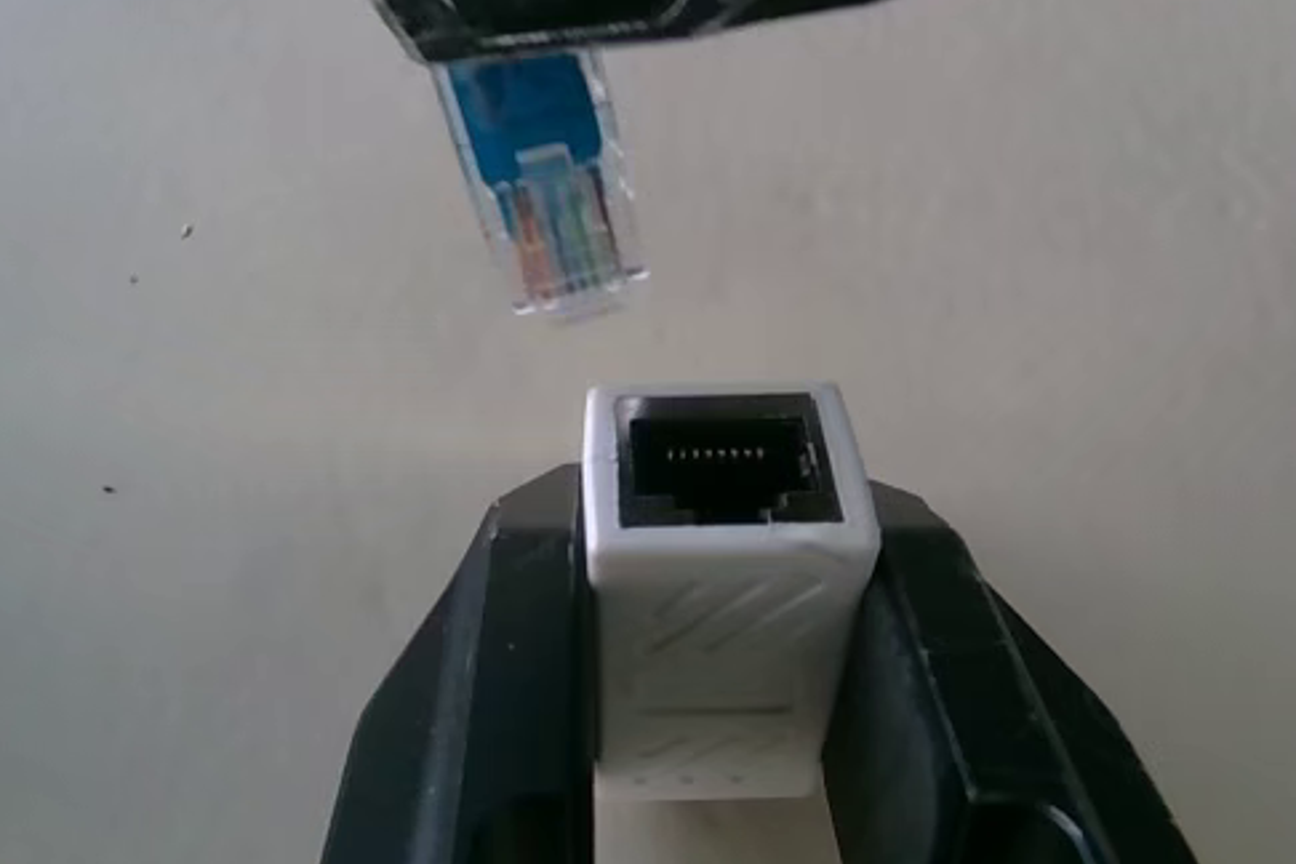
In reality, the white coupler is 19 mm wide.
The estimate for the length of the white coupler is 35 mm.
